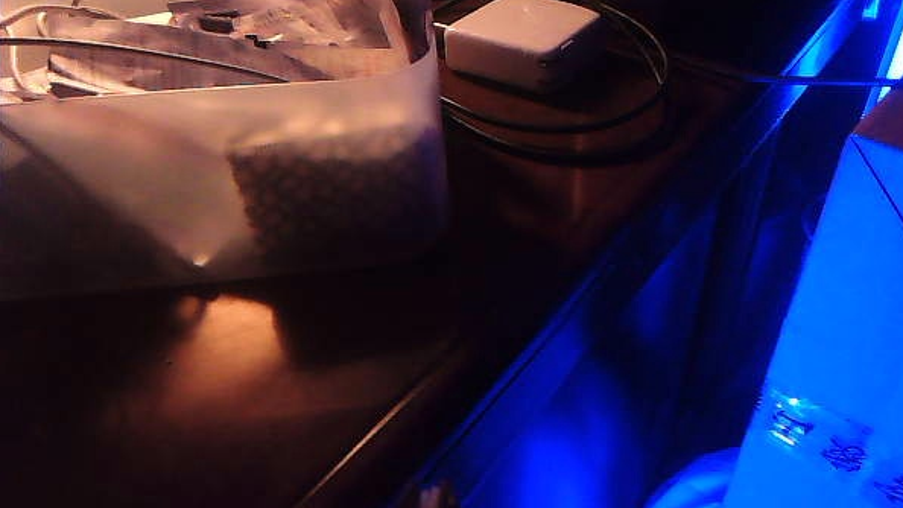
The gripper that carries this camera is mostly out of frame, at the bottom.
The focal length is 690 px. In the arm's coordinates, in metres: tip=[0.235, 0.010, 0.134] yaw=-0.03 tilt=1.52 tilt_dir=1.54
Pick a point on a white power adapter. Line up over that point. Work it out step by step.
White power adapter: pixel (519, 34)
Going straight down, the gripper lands: below the image
Error right in the image ≈ 0.016 m
Error up in the image ≈ 0.348 m
Image right, in the arm's axes = (cos(yaw), sin(yaw)) = (cos(-0.03), sin(-0.03)) = (1.000, -0.030)
Image up, in the arm's axes = (-sin(yaw), cos(yaw)) = (0.030, 1.000)
Move = error right × image right + error up × image up = 0.016 × (1.000, -0.030) + 0.348 × (0.030, 1.000) = (0.026, 0.348) m
Target = tip + move = (0.235, 0.010) + (0.026, 0.348) = (0.261, 0.358) m
Distance to move = √(0.026² + 0.348²) = 0.349 m
Already lined up (within 0.02 m)? 0.349 ≥ 0.02, so no
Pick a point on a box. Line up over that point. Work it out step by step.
Box: pixel (213, 183)
Going straight down, the gripper lands: below the image
Error right in the image ≈ -0.099 m
Error up in the image ≈ 0.161 m
Image right, in the arm's axes = (cos(yaw), sin(yaw)) = (cos(-0.03), sin(-0.03)) = (1.000, -0.030)
Image up, in the arm's axes = (-sin(yaw), cos(yaw)) = (0.030, 1.000)
Move = error right × image right + error up × image up = -0.099 × (1.000, -0.030) + 0.161 × (0.030, 1.000) = (-0.094, 0.164) m
Target = tip + move = (0.235, 0.010) + (-0.094, 0.164) = (0.141, 0.174) m
Distance to move = √((-0.094)² + 0.164²) = 0.189 m
Already lined up (within 0.02 m)? 0.189 ≥ 0.02, so no
